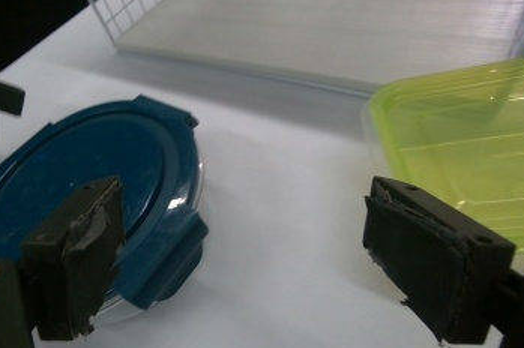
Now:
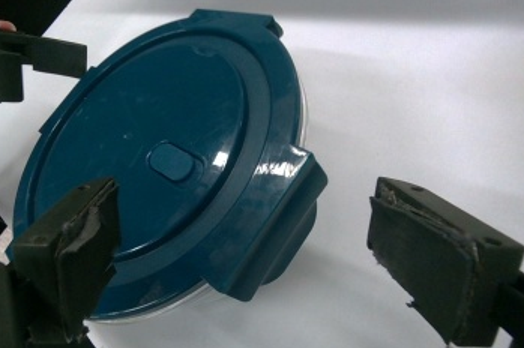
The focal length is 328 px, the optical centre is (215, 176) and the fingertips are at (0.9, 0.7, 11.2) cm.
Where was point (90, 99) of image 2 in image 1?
[45, 149]
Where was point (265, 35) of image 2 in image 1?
[182, 125]
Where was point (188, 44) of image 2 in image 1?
[127, 120]
